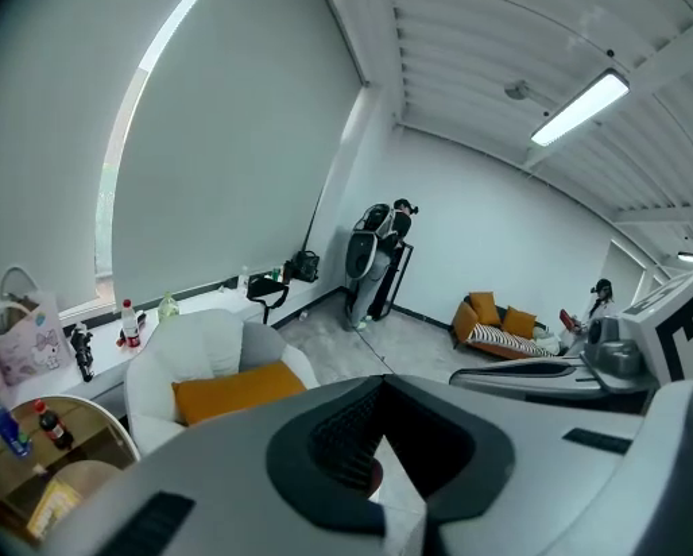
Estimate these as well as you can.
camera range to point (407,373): 1.67 m.
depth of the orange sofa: 2.29 m.
